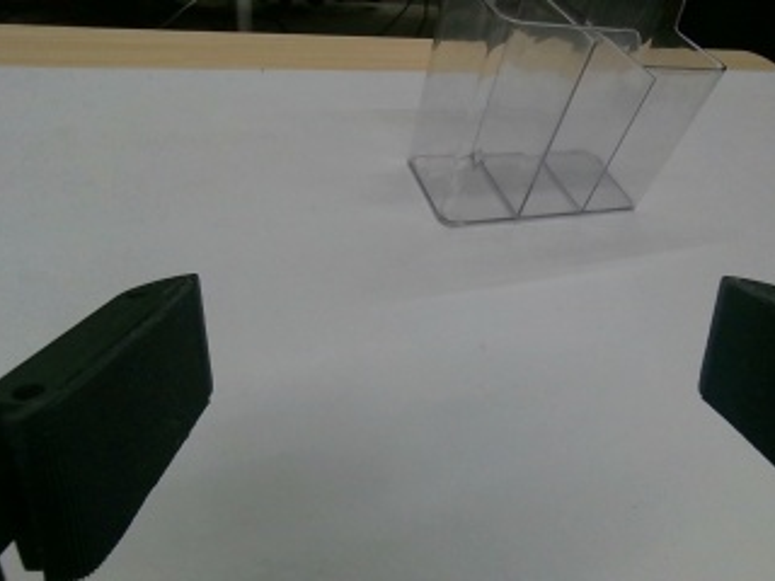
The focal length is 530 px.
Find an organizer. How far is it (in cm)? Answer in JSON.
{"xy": [570, 85], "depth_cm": 23.4}
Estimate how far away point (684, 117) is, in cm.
26.9
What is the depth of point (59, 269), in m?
0.201
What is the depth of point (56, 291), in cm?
19.4
